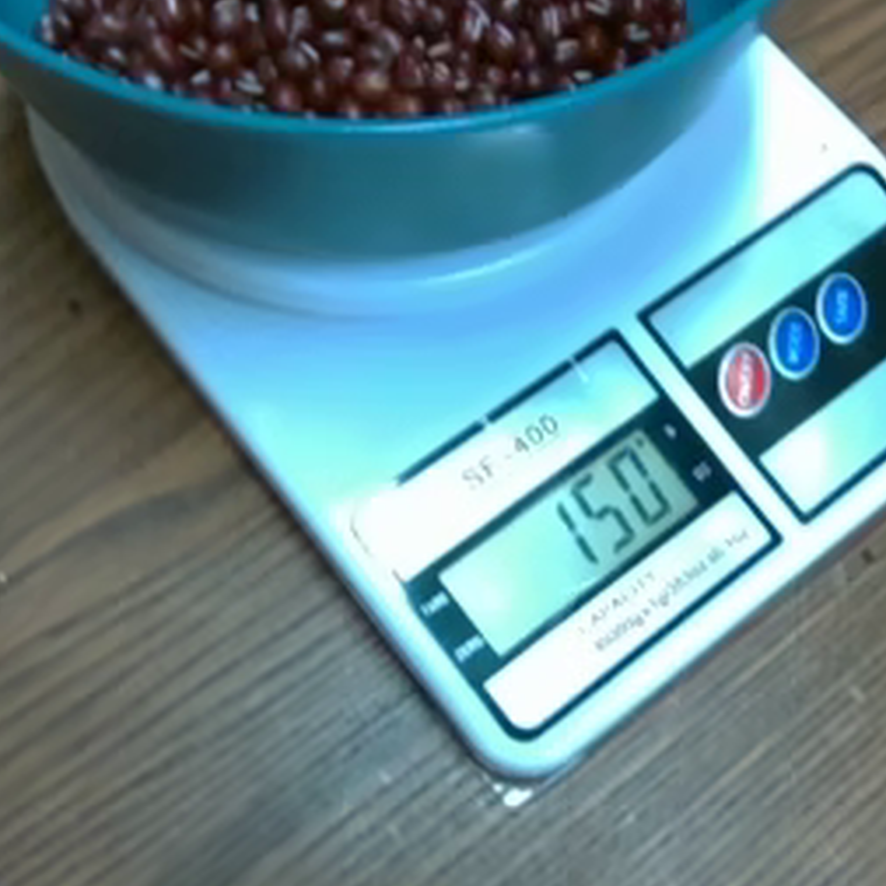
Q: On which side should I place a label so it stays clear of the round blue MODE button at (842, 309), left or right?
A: left
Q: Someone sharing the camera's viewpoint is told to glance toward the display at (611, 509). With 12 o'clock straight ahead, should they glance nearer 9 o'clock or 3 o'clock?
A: 3 o'clock
